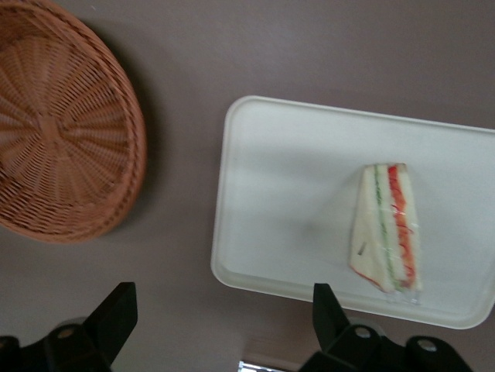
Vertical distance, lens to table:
37.4 cm.
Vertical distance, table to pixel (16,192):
1.9 cm.
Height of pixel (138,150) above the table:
5.6 cm.
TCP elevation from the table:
23.7 cm.
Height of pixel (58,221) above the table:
3.2 cm.
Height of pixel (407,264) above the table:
9.8 cm.
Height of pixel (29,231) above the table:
5.1 cm.
